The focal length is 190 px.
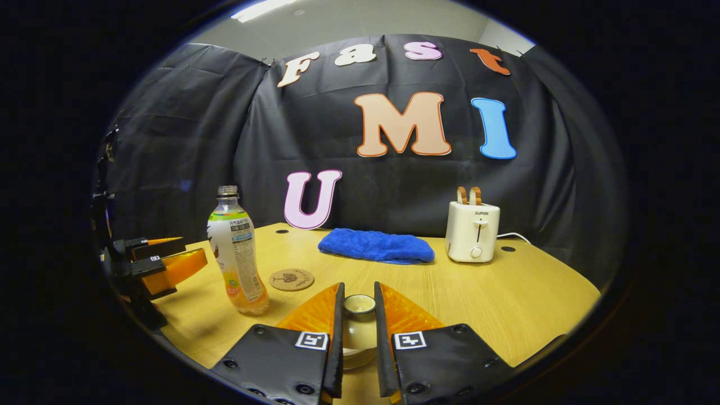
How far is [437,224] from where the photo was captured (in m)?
0.65

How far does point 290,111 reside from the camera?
0.79 m

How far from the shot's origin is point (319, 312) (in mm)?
93

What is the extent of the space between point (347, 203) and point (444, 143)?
0.49 m

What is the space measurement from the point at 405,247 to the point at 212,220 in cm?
44.5

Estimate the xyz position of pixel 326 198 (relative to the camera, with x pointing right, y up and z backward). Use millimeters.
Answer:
(-151, 43, -777)

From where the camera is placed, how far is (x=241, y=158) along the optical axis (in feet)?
2.88

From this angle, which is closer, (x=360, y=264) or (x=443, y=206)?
(x=360, y=264)

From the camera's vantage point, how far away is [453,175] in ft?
1.98

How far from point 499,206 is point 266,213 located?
3.642 feet

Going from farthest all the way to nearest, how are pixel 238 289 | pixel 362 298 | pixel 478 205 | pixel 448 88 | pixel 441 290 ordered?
pixel 448 88 → pixel 478 205 → pixel 441 290 → pixel 238 289 → pixel 362 298

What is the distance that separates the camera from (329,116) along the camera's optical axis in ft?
2.40

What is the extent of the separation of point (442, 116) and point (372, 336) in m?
0.77

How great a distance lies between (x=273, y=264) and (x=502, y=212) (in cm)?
79.4

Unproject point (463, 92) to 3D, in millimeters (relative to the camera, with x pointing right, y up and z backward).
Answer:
(441, 560, -530)

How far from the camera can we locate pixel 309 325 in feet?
0.25

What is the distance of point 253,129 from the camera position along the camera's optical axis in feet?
2.80

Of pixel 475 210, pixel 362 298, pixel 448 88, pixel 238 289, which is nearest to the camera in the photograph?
pixel 362 298

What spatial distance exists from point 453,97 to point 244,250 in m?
0.87

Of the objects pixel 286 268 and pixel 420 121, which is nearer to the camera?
pixel 286 268

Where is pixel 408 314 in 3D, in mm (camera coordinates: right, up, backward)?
(29, -75, -89)

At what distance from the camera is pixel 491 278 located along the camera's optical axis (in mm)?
295

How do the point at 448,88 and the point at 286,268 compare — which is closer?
the point at 286,268
